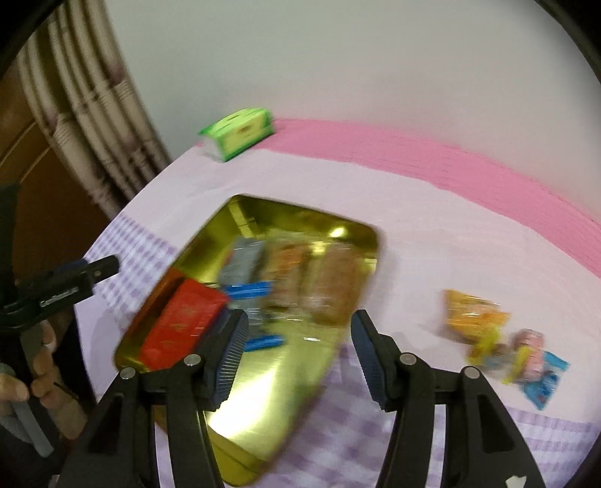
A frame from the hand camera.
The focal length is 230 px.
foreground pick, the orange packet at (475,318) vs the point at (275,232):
The orange packet at (475,318).
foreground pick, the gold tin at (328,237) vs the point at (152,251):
The gold tin at (328,237).
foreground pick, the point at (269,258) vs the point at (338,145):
The point at (269,258).
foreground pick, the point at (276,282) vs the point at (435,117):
The point at (276,282).
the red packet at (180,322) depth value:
19.7 cm.
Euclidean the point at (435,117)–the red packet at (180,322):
50.0 cm.
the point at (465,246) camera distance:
22.4 cm.
